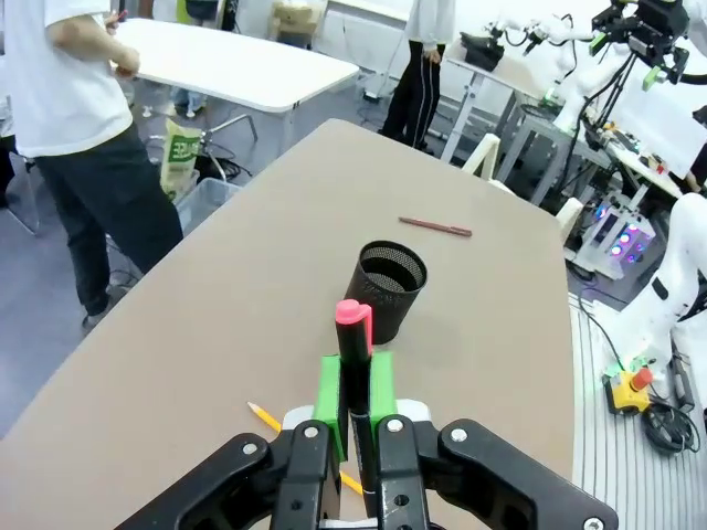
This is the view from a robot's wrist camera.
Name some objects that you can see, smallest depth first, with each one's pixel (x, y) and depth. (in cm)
red pen: [354, 319]; 14.0 cm
yellow pencil: [267, 419]; 38.6 cm
black mesh pen holder: [388, 277]; 50.1 cm
white table: [614, 462]; 59.6 cm
white table: [272, 77]; 103.8 cm
green and white bag: [182, 144]; 170.5 cm
white table: [644, 175]; 188.5 cm
clear plastic bin: [210, 194]; 192.5 cm
black bag: [485, 53]; 195.6 cm
white table: [513, 73]; 219.5 cm

